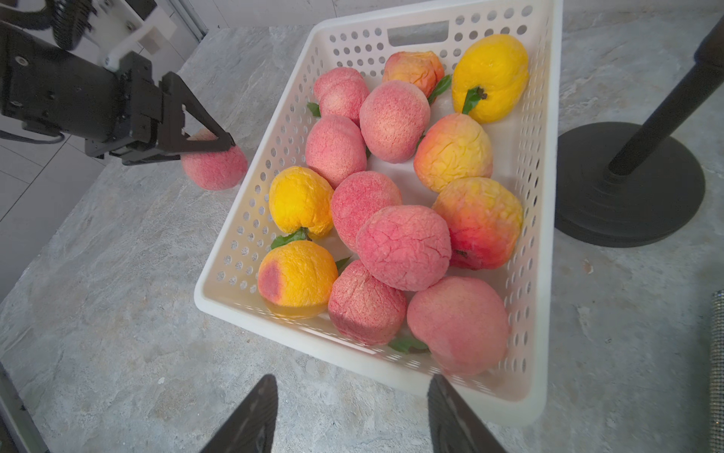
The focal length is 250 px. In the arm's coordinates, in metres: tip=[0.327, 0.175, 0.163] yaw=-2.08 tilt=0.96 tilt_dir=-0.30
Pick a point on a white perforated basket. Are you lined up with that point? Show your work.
White perforated basket: at (503, 393)
Going straight down, the gripper lands at: (385, 382)
Error right in the image: about 0.067 m
Error up in the image: about -0.005 m
Image right, in the arm's axes = (cos(yaw), sin(yaw)) = (cos(-2.08), sin(-2.08)) = (-0.487, -0.873)
Image up, in the arm's axes = (-sin(yaw), cos(yaw)) = (0.873, -0.487)
Move = error right * image right + error up * image up = 0.067 * (-0.487, -0.873) + (-0.005) * (0.873, -0.487) = (-0.037, -0.056) m
Target = tip + move = (0.327, 0.175) + (-0.037, -0.056) = (0.290, 0.119) m
Distance to move = sqrt((-0.037)^2 + (-0.056)^2) = 0.067 m
Lined up (within 0.02 m)? 0.067 >= 0.02, so no
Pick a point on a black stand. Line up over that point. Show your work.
Black stand: at (629, 187)
Going straight down, the gripper lands at: (385, 382)
Error right in the image: about 0.201 m
Error up in the image: about 0.134 m
Image right, in the arm's axes = (cos(yaw), sin(yaw)) = (cos(-2.08), sin(-2.08)) = (-0.487, -0.873)
Image up, in the arm's axes = (-sin(yaw), cos(yaw)) = (0.873, -0.487)
Move = error right * image right + error up * image up = 0.201 * (-0.487, -0.873) + 0.134 * (0.873, -0.487) = (0.019, -0.241) m
Target = tip + move = (0.327, 0.175) + (0.019, -0.241) = (0.346, -0.066) m
Distance to move = sqrt(0.019^2 + (-0.241)^2) = 0.242 m
Lined up before the move (within 0.02 m)? 0.242 >= 0.02, so no
